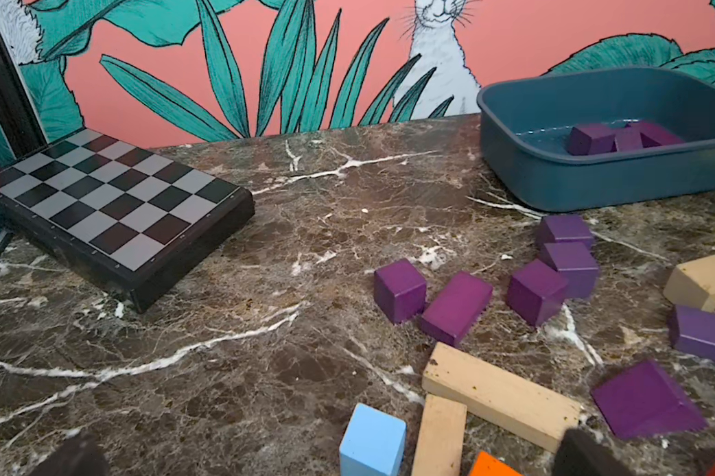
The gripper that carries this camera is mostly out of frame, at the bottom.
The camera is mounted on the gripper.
the purple cube at (x=399, y=280) camera range ... 34.3 cm
side shift to align with the light blue cube at (x=375, y=432) ... 2.7 cm right
TCP approach offset of the light blue cube at (x=375, y=432) ... 10.6 cm
the purple cube at (x=399, y=280) offset left or right of the gripper ... 5.5 cm right
